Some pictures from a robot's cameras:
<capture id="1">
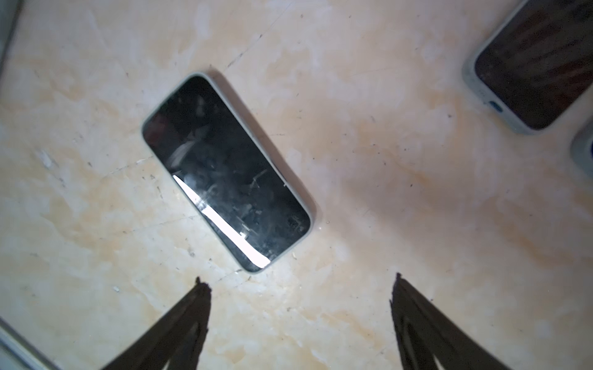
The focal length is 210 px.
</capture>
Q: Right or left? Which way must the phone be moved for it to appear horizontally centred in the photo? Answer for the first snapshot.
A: right
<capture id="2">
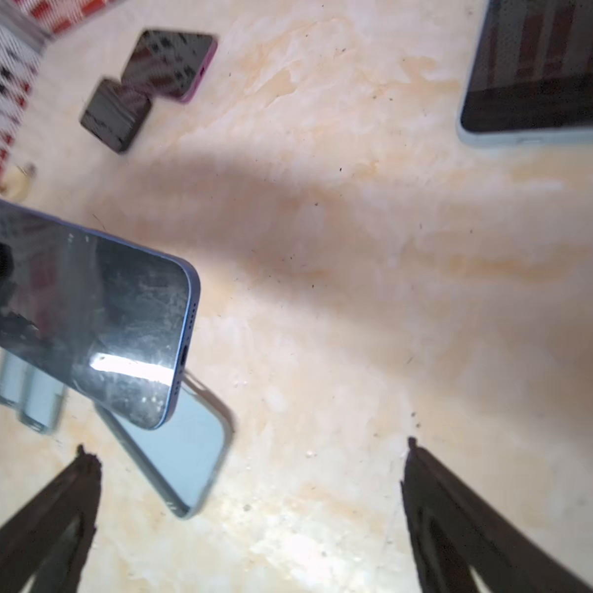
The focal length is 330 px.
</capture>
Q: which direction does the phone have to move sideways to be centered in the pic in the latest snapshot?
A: right
